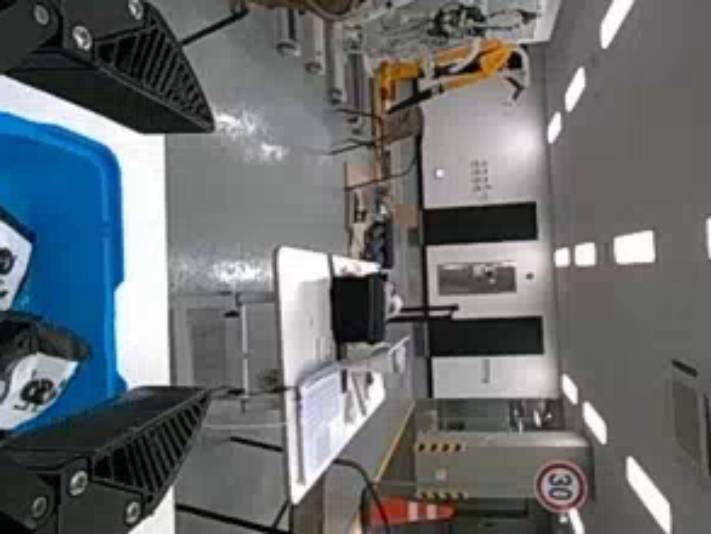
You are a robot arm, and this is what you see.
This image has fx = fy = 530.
* **the traffic cone located at (x=408, y=510) compared to the desk located at (x=299, y=290), nearer:** desk
* **excess range of the round sign located at (x=559, y=486) relative to the blue bin located at (x=110, y=214) (cm):** 430
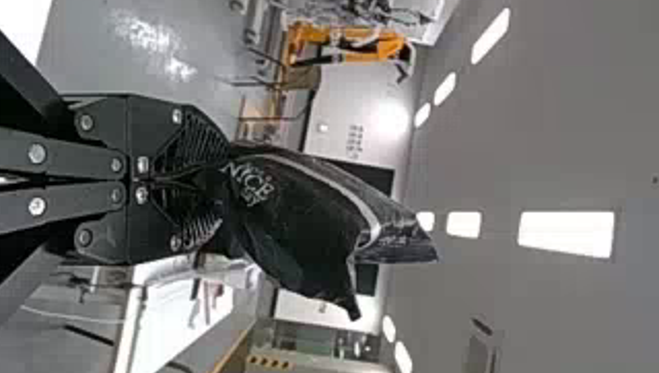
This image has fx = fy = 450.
* **the point at (x=367, y=87) compared to the point at (x=522, y=130), nearer:** point at (x=522, y=130)
